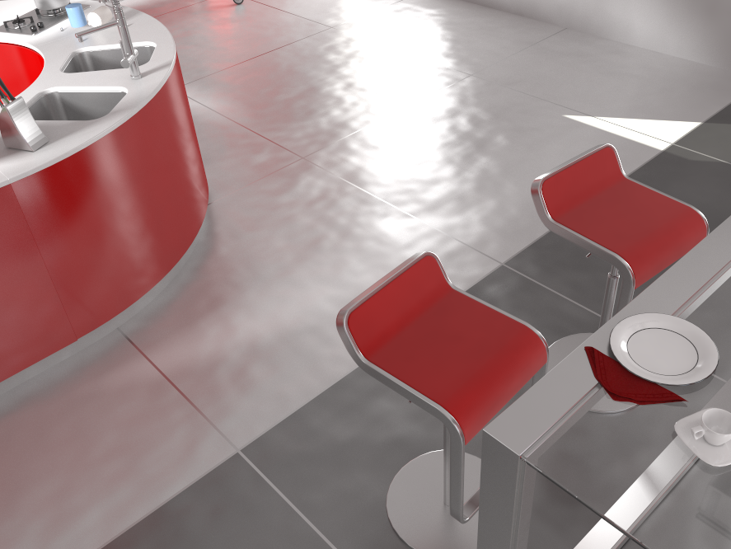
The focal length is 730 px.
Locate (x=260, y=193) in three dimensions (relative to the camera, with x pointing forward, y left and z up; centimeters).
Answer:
(405, 58, 45)

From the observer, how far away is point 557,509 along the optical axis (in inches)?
94.6

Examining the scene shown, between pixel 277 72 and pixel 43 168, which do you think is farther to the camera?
pixel 277 72

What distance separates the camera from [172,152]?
329 centimetres

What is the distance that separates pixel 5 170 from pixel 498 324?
1.84m

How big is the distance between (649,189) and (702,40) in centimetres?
299

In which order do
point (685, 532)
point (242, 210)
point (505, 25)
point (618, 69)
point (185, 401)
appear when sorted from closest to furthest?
point (685, 532) → point (185, 401) → point (242, 210) → point (618, 69) → point (505, 25)

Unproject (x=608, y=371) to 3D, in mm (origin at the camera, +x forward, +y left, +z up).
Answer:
(1515, -502, -200)

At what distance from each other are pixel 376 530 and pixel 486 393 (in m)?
0.79

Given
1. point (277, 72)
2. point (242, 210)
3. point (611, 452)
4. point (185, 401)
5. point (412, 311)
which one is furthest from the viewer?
point (277, 72)

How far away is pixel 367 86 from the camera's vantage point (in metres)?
5.04

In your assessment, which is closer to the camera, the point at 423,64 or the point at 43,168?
the point at 43,168

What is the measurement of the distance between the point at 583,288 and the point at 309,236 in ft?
4.43

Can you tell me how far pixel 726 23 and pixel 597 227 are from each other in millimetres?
3203

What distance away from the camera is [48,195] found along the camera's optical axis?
271 centimetres

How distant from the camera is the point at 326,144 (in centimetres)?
443

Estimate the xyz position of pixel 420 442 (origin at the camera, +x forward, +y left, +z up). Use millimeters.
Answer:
(2649, -200, -606)

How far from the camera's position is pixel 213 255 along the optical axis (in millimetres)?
3624

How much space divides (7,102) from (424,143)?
7.79ft

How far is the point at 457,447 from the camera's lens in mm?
1835

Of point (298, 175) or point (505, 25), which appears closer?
point (298, 175)

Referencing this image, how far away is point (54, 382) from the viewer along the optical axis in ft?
9.87

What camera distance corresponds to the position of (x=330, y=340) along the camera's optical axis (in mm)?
3091
